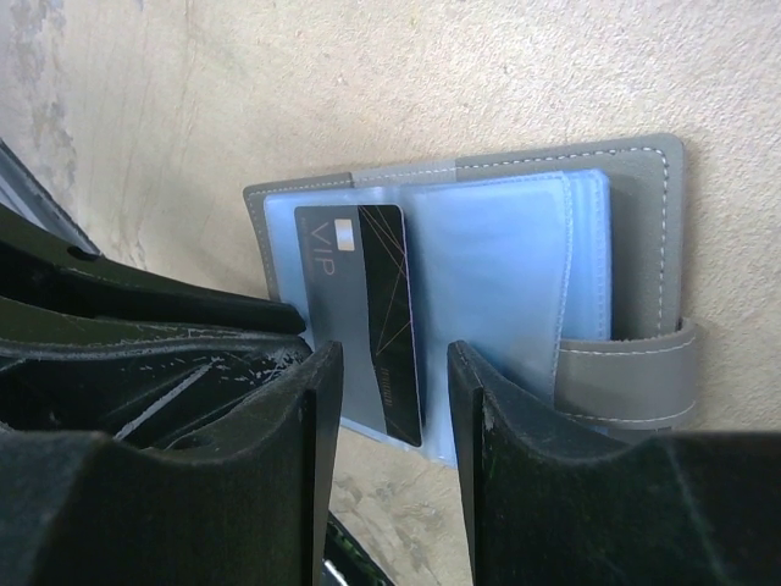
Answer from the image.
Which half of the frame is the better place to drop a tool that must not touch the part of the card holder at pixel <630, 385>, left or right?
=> left
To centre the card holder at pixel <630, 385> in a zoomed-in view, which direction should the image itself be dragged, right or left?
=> left
